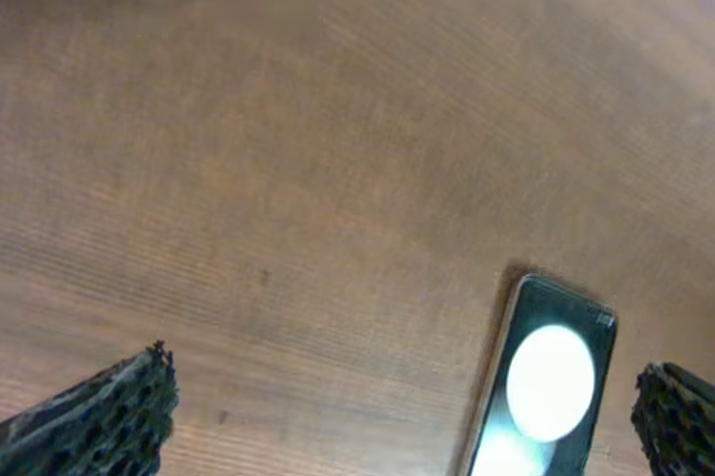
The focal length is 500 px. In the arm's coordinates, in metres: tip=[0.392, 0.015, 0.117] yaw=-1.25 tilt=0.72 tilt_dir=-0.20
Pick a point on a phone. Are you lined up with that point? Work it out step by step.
Phone: at (532, 424)
Going straight down, the gripper lands at: (289, 330)
Error right in the image ~ 0.123 m
Error up in the image ~ -0.049 m
Image right, in the arm's axes = (cos(yaw), sin(yaw)) = (cos(-1.25), sin(-1.25)) = (0.315, -0.949)
Image up, in the arm's axes = (-sin(yaw), cos(yaw)) = (0.949, 0.315)
Move = error right * image right + error up * image up = 0.123 * (0.315, -0.949) + (-0.049) * (0.949, 0.315) = (-0.008, -0.132) m
Goal = tip + move = (0.392, 0.015) + (-0.008, -0.132) = (0.384, -0.117) m
Distance to move = sqrt((-0.008)**2 + (-0.132)**2) = 0.132 m
Lined up (within 0.02 m)? 0.132 >= 0.02, so no
